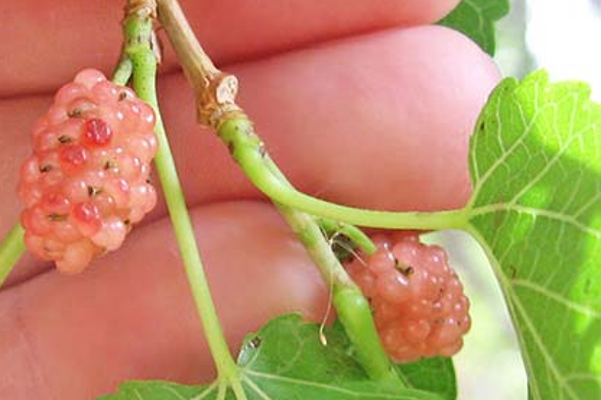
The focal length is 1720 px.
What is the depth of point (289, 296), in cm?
18.3
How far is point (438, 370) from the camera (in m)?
0.19
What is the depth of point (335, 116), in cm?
19.1
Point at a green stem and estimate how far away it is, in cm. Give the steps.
Position in the image: (175, 197)
Edge pixels: (129, 20), (224, 376)
Size in pixels = √((224 − 129)² + (376 − 20)²) = 368 px
Actual size ≈ 3.5 cm
Distance from the camera = focal length × actual size / size in pixels = 1720 × 3.5 / 368 = 16.4 cm
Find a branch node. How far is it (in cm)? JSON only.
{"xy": [217, 98], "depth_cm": 16.5}
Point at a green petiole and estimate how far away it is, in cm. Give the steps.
Position in the image: (312, 205)
Edge pixels: (220, 136), (460, 228)
Size in pixels = √((460 − 220)² + (228 − 136)²) = 257 px
Actual size ≈ 2.4 cm
Distance from the camera = focal length × actual size / size in pixels = 1720 × 2.4 / 257 = 16.1 cm
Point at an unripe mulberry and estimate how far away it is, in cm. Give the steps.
Position in the image: (87, 172)
Edge pixels: (61, 270), (111, 83)
Size in pixels = √((111 − 61)² + (270 − 83)²) = 194 px
Actual size ≈ 1.8 cm
Distance from the camera = focal length × actual size / size in pixels = 1720 × 1.8 / 194 = 16.0 cm
